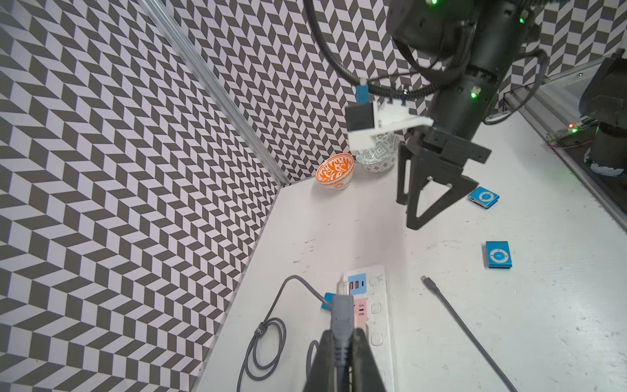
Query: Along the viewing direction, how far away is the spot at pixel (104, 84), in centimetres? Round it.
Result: Along the camera's viewing axis, the spot at pixel (104, 84) is 39 centimetres out.
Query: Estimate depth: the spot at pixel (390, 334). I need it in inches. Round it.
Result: The distance between the lens and the spot at pixel (390, 334) is 12 inches.
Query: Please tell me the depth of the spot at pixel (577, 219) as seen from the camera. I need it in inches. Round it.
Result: From the viewpoint of this photo, the spot at pixel (577, 219) is 12 inches away.
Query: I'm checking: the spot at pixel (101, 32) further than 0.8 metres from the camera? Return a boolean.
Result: false
